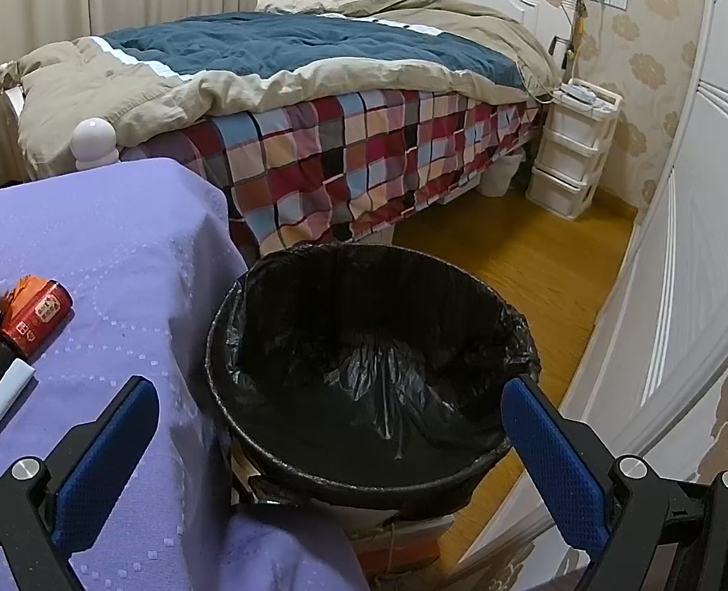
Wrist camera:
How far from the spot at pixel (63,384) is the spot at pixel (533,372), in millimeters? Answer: I get 328mm.
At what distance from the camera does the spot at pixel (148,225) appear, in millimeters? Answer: About 302mm from the camera.
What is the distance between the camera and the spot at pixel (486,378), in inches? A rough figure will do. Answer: Maybe 15in.
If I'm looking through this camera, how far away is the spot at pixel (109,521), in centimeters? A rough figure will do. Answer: That's 14cm.
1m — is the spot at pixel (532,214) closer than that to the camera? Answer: No
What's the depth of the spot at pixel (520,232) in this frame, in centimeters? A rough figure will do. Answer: About 155cm from the camera.
